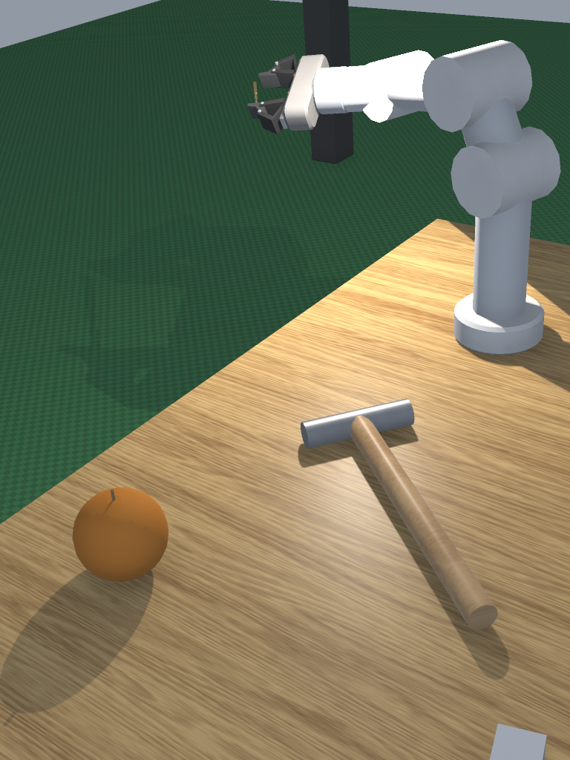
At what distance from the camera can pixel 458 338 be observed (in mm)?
1123

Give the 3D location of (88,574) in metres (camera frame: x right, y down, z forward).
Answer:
(-0.167, 0.165, 0.843)

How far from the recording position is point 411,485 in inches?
34.52

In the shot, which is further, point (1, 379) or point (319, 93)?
point (1, 379)

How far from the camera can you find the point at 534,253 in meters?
1.314

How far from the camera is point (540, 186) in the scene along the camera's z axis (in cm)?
102.2

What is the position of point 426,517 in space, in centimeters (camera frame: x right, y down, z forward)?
(11.9, 11.6, 83.5)

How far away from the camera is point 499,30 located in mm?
4964

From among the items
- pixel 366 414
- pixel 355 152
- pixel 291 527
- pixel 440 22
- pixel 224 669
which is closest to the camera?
pixel 224 669

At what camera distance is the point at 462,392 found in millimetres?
1041

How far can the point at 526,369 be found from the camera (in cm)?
107.0

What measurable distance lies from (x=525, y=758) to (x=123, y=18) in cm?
587.6

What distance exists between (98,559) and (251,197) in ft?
8.469

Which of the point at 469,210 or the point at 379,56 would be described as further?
the point at 379,56

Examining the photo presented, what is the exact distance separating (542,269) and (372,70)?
1.101 feet

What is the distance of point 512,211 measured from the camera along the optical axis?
1028 millimetres

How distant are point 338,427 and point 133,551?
0.856 feet

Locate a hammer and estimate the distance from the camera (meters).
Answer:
(406, 499), 0.859 meters
